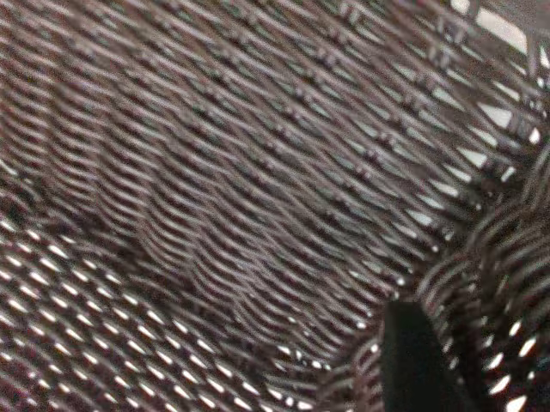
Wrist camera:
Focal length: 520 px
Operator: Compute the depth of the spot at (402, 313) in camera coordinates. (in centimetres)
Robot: 11.7 cm
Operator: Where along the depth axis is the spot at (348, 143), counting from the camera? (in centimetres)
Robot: 17.0 cm
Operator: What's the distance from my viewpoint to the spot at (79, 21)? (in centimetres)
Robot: 18.5 cm
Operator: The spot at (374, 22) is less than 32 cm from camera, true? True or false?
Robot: true
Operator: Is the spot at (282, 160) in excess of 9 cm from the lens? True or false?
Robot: true
